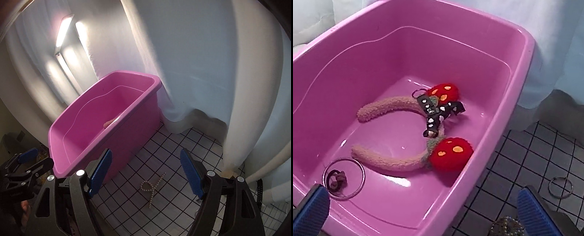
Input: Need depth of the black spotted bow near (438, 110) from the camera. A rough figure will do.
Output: Roughly 411 mm.
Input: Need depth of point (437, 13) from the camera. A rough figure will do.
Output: Roughly 381 mm.
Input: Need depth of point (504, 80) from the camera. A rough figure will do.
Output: Roughly 388 mm.
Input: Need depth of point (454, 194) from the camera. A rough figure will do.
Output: Roughly 170 mm.
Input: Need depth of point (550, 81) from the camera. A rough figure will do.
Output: Roughly 355 mm.
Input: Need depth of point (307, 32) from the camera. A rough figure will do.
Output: Roughly 514 mm.
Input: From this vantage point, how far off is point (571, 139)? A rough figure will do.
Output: Roughly 454 mm.
